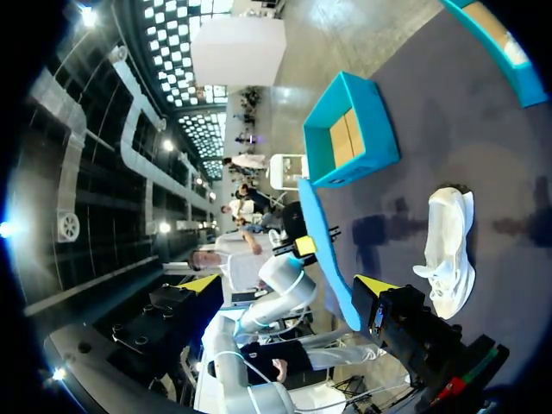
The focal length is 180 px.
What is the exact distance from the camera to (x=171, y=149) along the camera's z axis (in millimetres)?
5920

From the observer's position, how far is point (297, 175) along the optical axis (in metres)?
2.07

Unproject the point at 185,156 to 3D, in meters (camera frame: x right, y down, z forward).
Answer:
(-4.417, -2.377, 6.620)

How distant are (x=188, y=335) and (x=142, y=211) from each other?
6.47 m

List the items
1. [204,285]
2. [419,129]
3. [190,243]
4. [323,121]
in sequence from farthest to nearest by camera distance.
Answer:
[190,243] → [323,121] → [419,129] → [204,285]

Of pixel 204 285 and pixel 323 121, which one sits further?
pixel 323 121

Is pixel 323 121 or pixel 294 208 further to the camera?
pixel 323 121

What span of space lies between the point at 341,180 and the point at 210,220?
25.371ft

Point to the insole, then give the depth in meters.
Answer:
(323,250), 0.226 meters

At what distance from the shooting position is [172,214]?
6.14 metres

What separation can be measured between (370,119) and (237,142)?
7162mm

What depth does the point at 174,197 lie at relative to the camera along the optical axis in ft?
20.64

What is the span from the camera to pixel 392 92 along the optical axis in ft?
1.30

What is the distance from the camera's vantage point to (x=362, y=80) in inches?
17.28

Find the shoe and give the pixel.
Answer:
(448,250)

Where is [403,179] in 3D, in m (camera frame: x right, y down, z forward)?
(0.322, -0.091, 0.431)

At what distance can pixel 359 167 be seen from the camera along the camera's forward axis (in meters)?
0.50

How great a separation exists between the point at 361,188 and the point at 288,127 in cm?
374.8

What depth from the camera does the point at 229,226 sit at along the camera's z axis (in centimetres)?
710.1
